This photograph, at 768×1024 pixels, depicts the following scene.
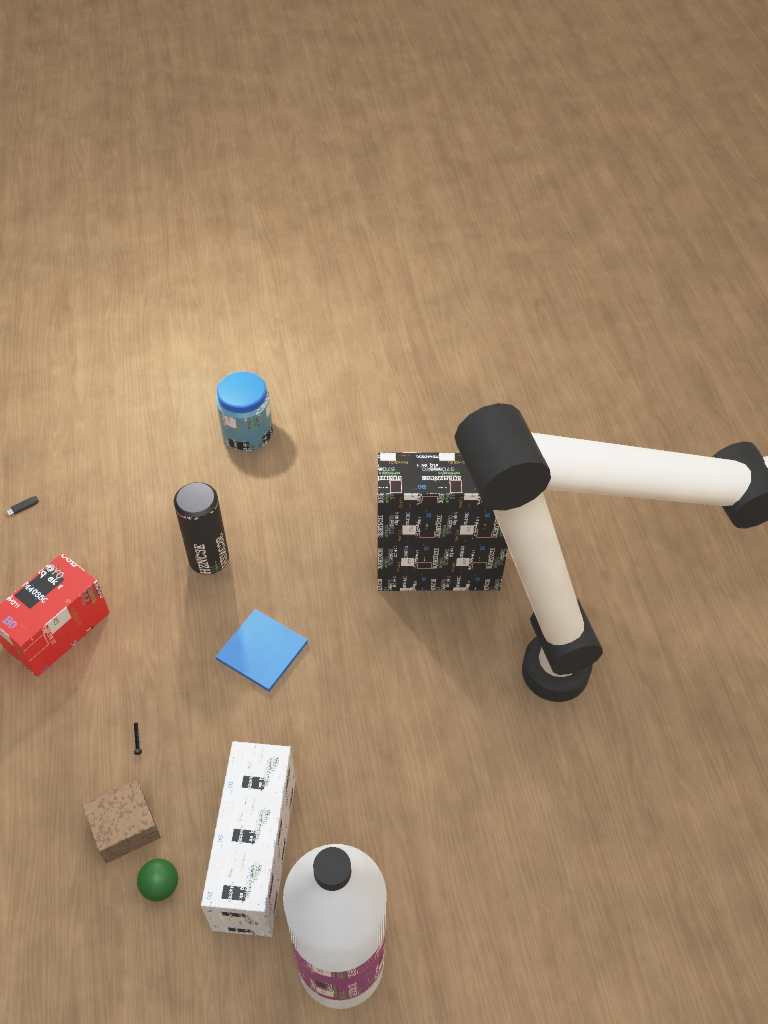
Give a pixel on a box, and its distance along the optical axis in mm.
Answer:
(50,614), 1231 mm

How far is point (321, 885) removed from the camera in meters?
0.828

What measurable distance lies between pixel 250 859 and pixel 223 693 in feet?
0.832

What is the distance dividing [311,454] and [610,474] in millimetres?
624

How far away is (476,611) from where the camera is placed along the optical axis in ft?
4.358

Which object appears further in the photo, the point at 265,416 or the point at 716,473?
the point at 265,416

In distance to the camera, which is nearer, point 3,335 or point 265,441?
point 265,441

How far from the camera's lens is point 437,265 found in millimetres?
1719

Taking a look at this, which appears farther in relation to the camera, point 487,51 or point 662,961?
point 487,51

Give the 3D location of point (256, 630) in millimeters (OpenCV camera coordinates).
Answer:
(-158, 147, 1300)

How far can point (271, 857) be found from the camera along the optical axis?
104.9 centimetres

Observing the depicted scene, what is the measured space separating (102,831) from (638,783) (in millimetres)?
597

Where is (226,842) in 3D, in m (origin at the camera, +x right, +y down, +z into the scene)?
(-0.159, 0.334, 1.057)

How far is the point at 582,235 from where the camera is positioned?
1.768m

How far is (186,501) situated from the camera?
4.134 ft

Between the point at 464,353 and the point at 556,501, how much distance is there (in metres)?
0.304

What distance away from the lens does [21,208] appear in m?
1.795

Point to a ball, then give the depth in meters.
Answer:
(157, 879), 1.085 meters

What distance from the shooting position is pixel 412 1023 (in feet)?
3.427
